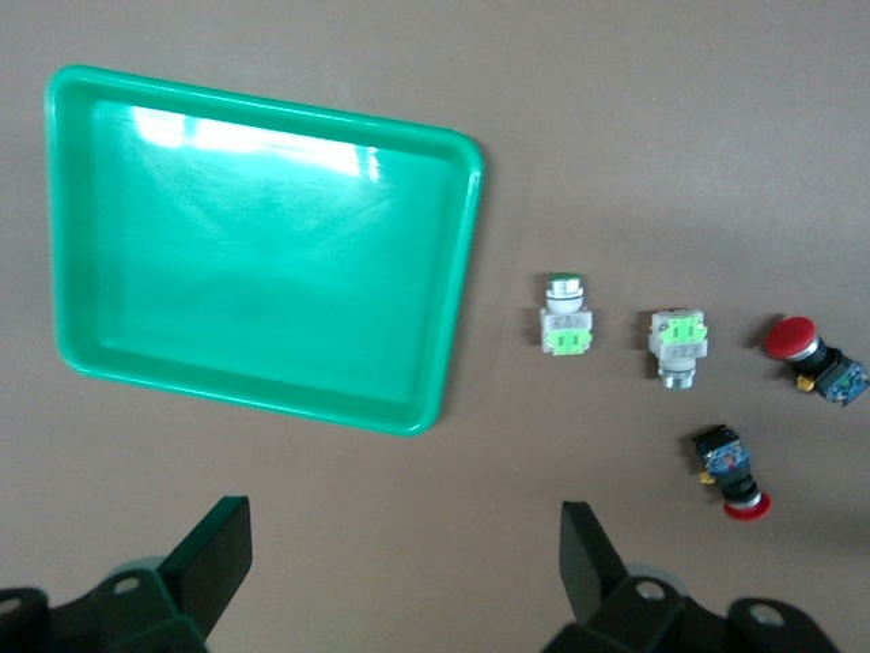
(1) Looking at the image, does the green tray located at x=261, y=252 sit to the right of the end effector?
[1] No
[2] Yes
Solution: 1
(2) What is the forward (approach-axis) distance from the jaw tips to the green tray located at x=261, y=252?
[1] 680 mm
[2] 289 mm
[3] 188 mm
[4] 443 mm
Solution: 2
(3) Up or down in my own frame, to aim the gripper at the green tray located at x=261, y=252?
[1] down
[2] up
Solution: 2
